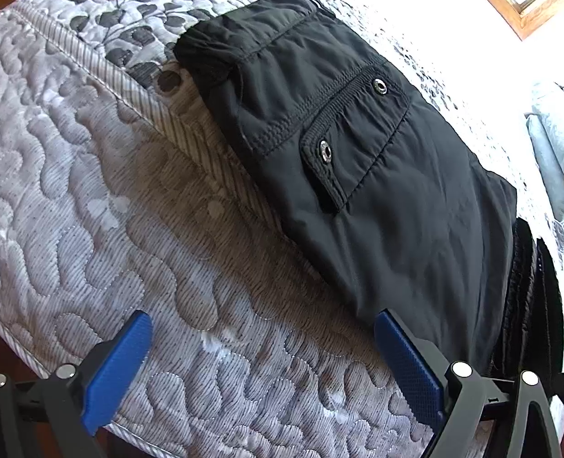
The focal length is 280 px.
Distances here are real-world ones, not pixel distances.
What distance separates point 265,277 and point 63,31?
0.425 metres

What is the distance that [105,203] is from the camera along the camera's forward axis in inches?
8.53

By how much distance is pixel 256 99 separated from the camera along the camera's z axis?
0.657 ft

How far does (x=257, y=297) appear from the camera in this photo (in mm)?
258

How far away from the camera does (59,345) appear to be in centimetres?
16.6

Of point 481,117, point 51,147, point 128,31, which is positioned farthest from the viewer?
point 481,117

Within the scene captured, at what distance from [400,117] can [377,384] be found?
327 mm

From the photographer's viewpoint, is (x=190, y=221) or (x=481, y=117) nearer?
(x=190, y=221)

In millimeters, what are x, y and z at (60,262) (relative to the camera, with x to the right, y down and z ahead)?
(-188, 29, 183)

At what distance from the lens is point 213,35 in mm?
194

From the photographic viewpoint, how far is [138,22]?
27.5 cm

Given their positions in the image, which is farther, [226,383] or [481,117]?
[481,117]

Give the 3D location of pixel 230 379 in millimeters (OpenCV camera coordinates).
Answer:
(-45, 137, 225)

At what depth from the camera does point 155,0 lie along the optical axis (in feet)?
0.994

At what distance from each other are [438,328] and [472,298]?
8.6cm

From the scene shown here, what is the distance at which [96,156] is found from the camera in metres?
0.222

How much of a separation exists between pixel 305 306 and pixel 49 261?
25.0cm

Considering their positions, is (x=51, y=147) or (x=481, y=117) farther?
(x=481, y=117)

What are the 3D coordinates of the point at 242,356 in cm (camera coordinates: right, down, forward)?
(-3.5, 11.8, 23.9)

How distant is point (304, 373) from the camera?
0.260 metres

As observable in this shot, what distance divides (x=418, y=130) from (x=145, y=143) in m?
0.327

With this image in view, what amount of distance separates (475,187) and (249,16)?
431 mm

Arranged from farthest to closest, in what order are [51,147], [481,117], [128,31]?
[481,117] > [128,31] > [51,147]
